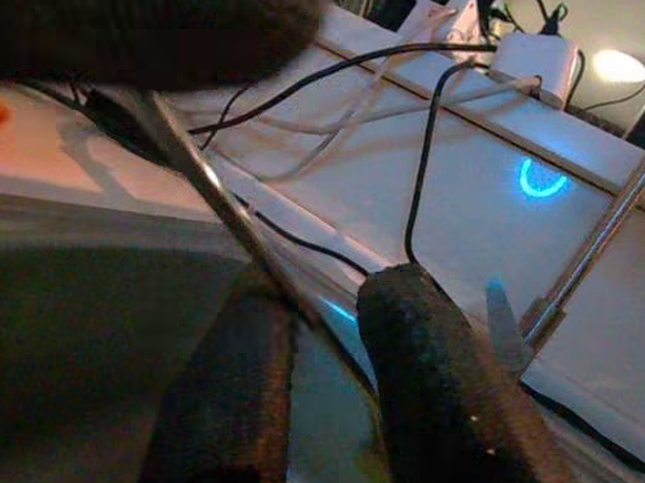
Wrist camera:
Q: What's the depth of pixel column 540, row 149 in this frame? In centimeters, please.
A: 46.3
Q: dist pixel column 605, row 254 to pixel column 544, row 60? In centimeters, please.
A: 17.9
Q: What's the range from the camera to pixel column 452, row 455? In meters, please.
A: 0.061
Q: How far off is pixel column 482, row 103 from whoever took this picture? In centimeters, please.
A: 48.0
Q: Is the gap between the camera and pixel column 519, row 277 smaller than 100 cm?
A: Yep
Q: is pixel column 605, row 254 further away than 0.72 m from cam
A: Nope
